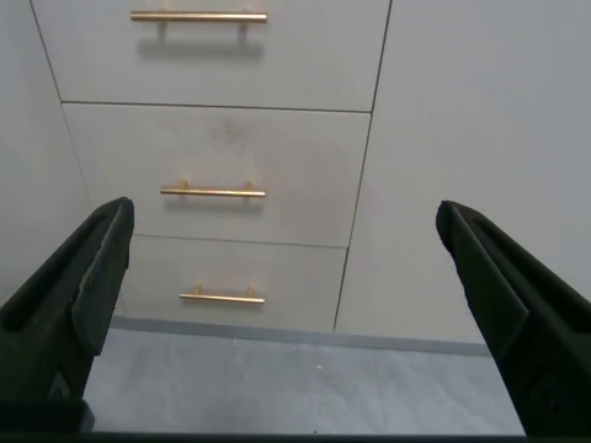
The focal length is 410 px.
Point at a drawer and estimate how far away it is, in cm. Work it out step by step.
Pixel: (298, 60)
Opposite edges: (48, 55), (379, 55)
Size in pixels = 379 - 48 = 331 px
True size ≈ 39.0 cm
Depth = focal length * true size / size in pixels = 410 * 39.0 / 331 = 48.3 cm
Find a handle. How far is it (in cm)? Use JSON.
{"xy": [249, 299], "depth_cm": 71.7}
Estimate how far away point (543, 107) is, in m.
0.468
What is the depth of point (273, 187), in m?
0.580
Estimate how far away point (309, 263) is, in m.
0.671
